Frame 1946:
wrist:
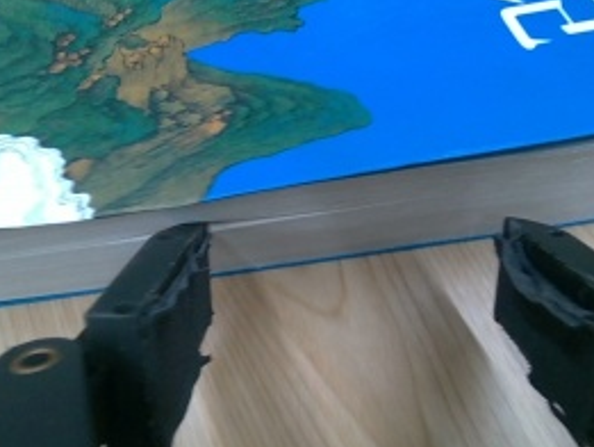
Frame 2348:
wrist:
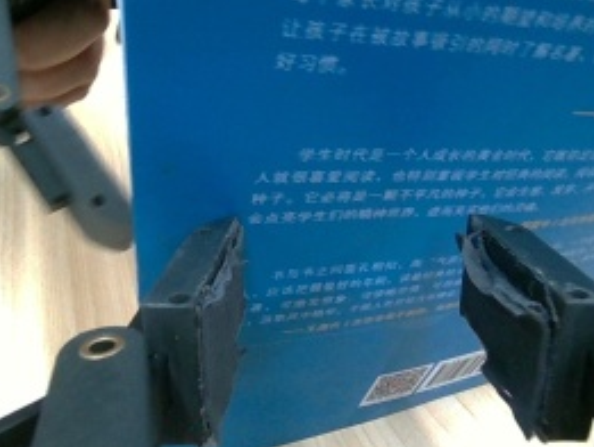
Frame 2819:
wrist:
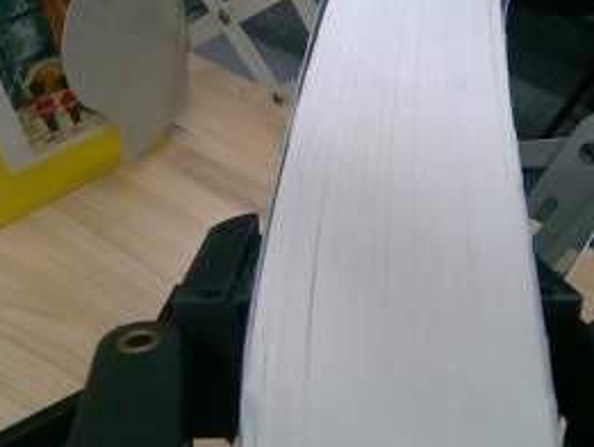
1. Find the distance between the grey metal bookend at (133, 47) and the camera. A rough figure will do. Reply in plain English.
Around 29 cm.
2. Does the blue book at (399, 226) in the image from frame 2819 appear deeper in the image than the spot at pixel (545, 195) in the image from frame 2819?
no
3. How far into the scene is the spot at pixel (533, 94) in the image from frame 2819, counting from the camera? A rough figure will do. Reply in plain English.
154 cm, roughly.
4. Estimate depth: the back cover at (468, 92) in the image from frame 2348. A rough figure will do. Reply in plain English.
Around 11 cm.
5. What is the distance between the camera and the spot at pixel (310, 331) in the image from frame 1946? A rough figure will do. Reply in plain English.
The spot at pixel (310, 331) in the image from frame 1946 sits about 11 cm away.
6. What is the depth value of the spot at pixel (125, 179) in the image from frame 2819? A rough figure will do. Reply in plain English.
The spot at pixel (125, 179) in the image from frame 2819 sits about 36 cm away.
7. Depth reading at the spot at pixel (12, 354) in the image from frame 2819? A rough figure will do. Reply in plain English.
Looks like 28 cm.
